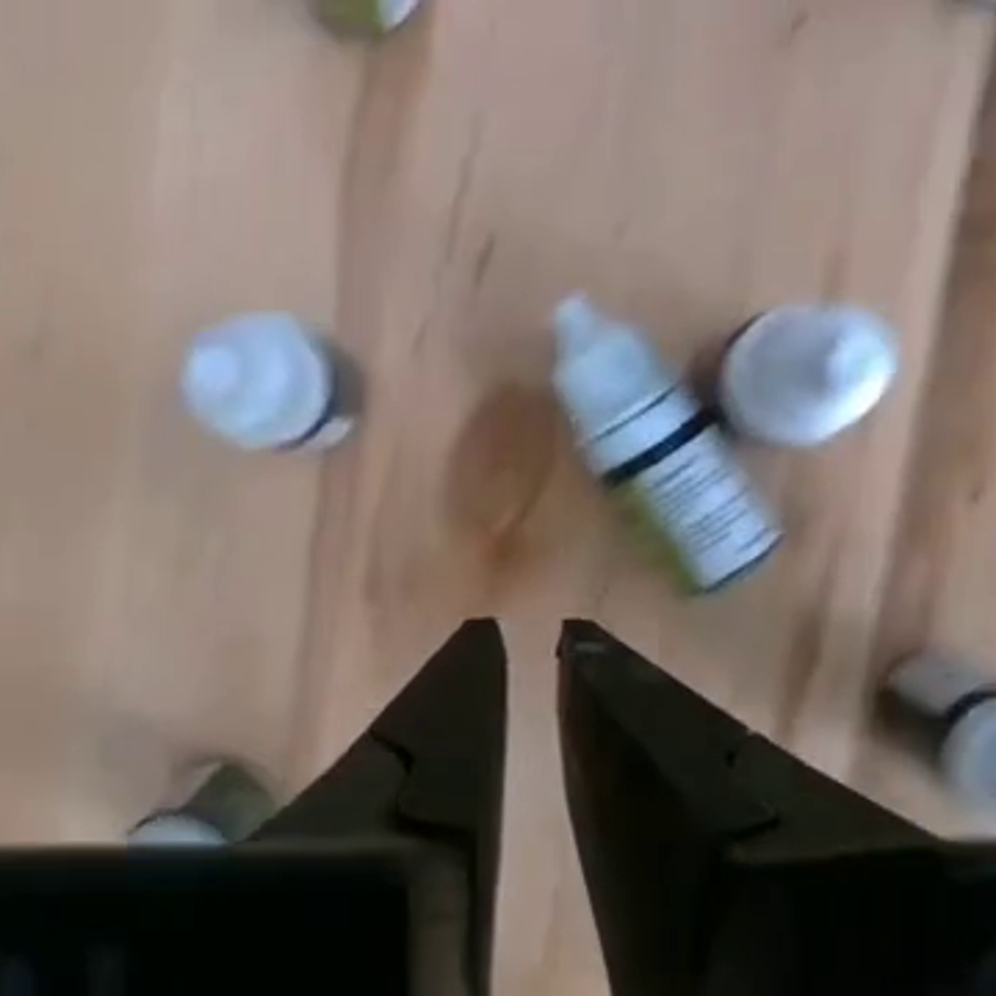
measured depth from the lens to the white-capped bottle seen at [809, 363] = 11 cm.
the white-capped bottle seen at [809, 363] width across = 2 cm.
